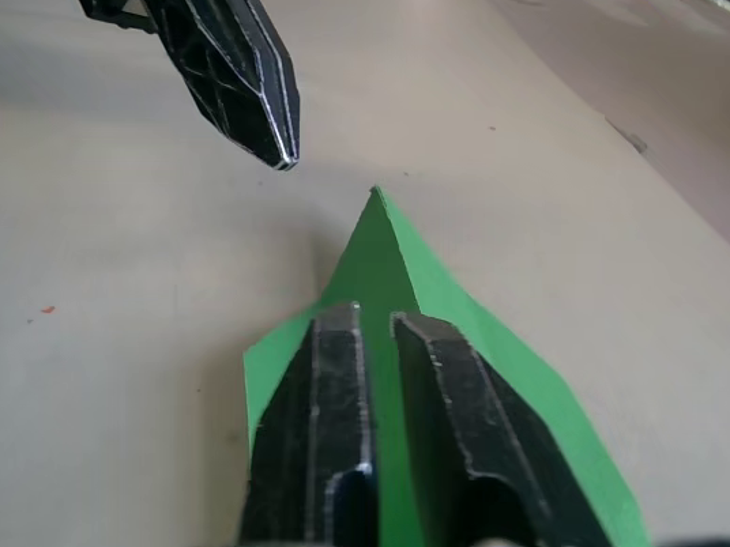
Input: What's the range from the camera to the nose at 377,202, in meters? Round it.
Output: Looks like 0.17 meters.
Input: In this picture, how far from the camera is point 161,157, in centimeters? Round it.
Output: It's 23 centimeters away.
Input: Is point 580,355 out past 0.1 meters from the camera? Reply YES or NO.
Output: YES
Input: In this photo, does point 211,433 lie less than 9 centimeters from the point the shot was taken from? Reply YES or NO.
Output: NO
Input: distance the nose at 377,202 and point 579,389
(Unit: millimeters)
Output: 94 millimeters
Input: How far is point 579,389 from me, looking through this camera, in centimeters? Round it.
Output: It's roughly 18 centimeters from the lens.
